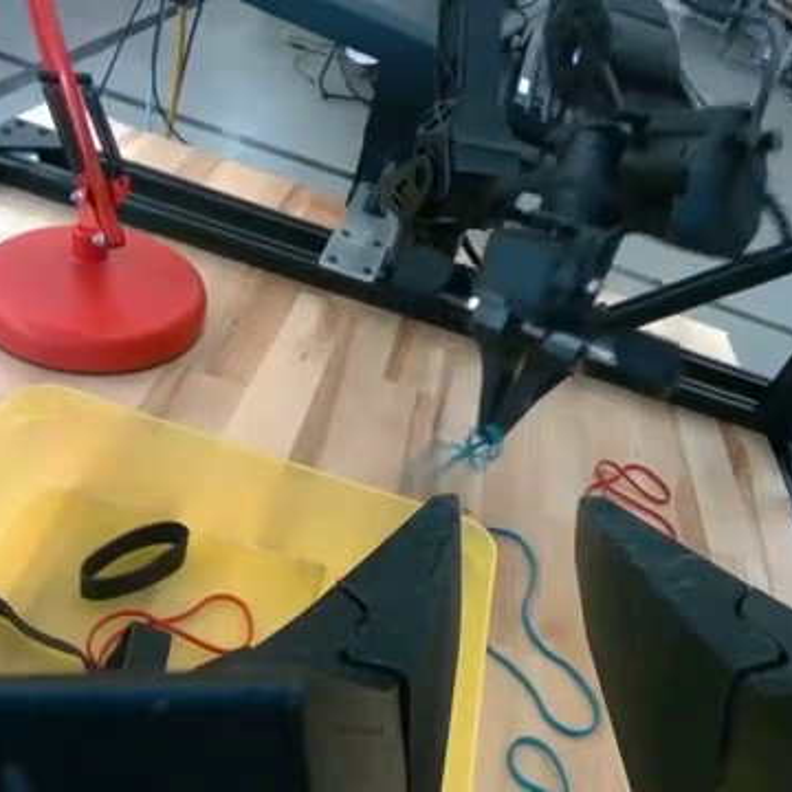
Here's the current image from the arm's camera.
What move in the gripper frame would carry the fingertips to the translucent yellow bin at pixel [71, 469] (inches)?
left 8.6 / down 4.3 / forward 9.8

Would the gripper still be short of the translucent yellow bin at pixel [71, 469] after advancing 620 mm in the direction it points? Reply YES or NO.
NO

